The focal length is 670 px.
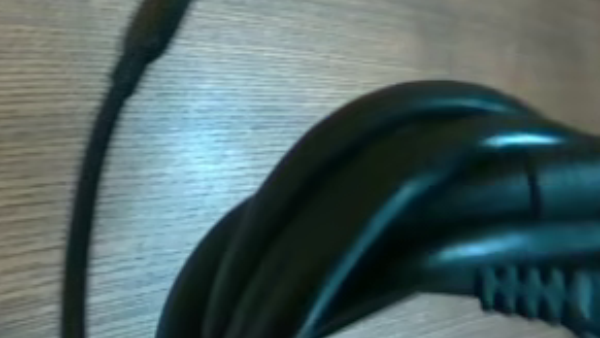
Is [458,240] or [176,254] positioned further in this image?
[176,254]

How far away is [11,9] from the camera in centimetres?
19.7

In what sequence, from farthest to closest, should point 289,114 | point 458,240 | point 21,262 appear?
1. point 289,114
2. point 21,262
3. point 458,240

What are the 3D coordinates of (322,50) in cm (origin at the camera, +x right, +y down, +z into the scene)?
(0.9, -5.4, 30.7)

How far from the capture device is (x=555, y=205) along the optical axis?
103 mm

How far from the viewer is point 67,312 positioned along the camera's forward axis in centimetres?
22.0

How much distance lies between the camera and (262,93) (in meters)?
0.281

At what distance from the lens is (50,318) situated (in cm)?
21.6

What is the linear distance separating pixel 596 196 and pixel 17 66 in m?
0.167

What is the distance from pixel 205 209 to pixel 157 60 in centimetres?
6.2

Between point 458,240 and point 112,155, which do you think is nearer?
point 458,240

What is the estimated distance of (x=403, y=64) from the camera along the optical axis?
354 mm

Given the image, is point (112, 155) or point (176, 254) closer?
point (112, 155)

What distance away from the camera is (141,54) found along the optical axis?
234 mm

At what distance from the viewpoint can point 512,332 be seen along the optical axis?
47.1 centimetres

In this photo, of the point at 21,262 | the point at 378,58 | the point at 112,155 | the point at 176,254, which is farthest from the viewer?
the point at 378,58

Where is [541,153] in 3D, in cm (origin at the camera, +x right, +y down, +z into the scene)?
(3.5, -0.2, 10.4)

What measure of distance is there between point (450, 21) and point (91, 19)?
22.6 cm

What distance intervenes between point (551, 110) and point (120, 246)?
351mm

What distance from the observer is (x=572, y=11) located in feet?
1.634

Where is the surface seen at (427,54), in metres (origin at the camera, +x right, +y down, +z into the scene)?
(0.066, -0.061, 0.369)

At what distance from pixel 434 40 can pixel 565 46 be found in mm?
166

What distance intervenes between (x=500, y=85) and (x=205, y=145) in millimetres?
236
